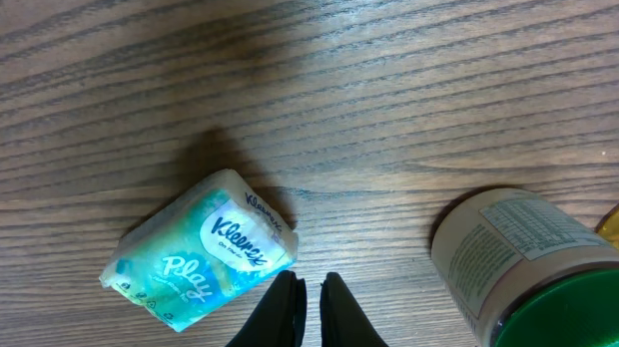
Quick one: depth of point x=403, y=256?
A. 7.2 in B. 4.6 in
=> A
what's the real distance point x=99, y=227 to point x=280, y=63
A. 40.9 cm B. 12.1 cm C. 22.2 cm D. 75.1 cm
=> B
